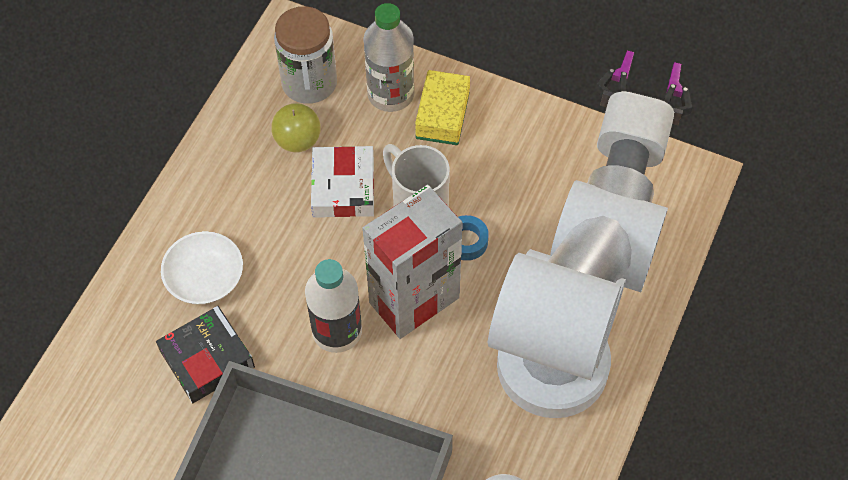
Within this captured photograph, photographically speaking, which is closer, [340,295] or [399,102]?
[340,295]

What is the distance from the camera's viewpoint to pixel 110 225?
2630 mm

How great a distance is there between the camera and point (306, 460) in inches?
59.55

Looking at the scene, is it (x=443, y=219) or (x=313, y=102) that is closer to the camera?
(x=443, y=219)

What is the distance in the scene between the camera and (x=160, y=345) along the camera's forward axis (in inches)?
61.13

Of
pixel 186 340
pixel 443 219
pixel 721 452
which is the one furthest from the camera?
pixel 721 452

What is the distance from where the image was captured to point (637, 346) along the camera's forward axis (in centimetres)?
158.2

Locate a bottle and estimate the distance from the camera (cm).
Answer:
(333, 307), 148.7 cm

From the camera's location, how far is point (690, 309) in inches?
99.79

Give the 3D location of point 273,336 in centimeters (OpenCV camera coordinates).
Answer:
(-17.6, 11.3, 159.1)

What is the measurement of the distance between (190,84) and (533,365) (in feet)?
4.916

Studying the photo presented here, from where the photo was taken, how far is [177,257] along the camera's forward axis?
1.630 metres

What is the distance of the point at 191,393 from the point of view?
5.009 feet

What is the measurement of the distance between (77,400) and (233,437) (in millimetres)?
188

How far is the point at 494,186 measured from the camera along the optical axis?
5.546 ft

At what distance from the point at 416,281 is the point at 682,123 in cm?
138.3

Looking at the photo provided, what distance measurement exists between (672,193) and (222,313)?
57.1cm

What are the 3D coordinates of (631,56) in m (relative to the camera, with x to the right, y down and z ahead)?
(0.249, -0.220, 1.629)
